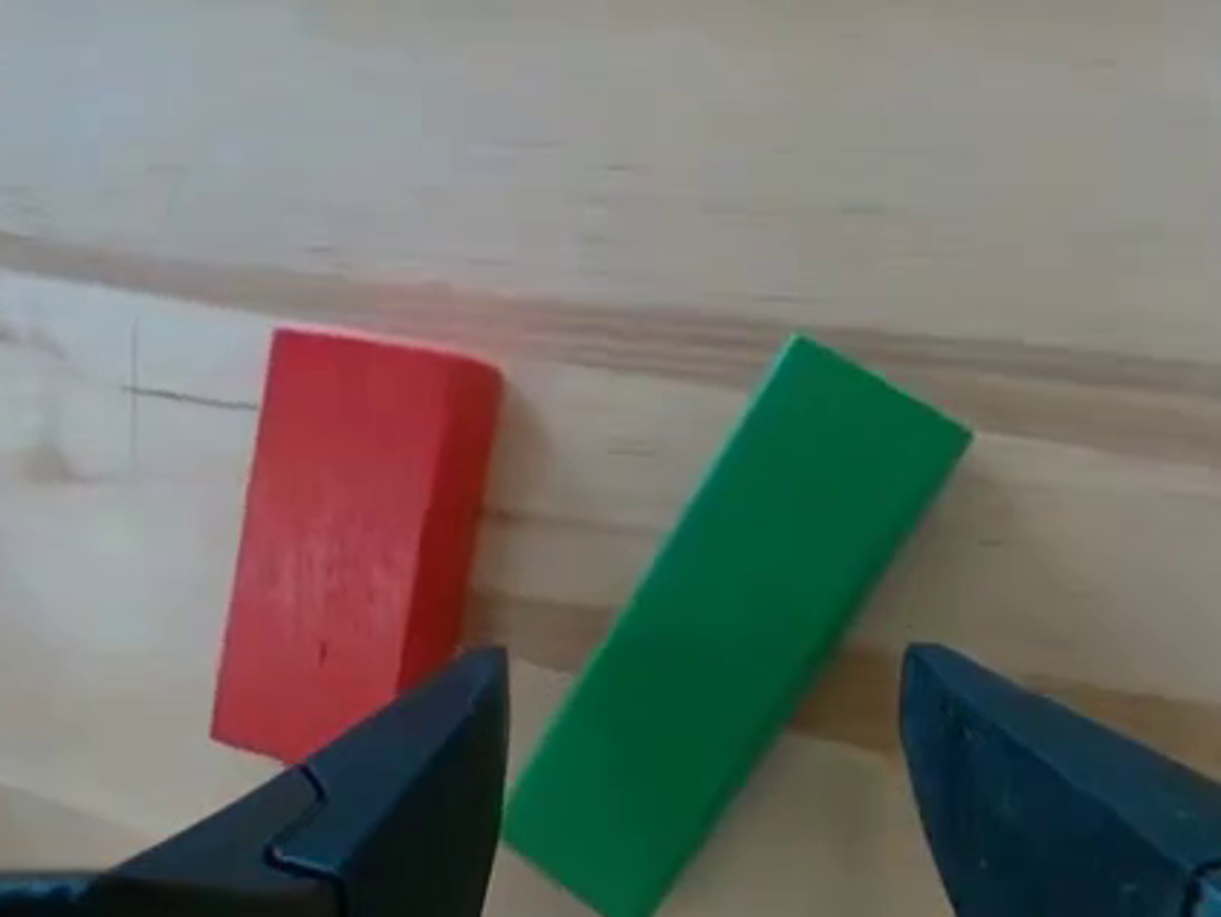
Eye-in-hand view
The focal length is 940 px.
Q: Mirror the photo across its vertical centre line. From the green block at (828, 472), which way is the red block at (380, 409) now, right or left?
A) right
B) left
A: A)
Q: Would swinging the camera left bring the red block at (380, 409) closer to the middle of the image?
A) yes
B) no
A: A)
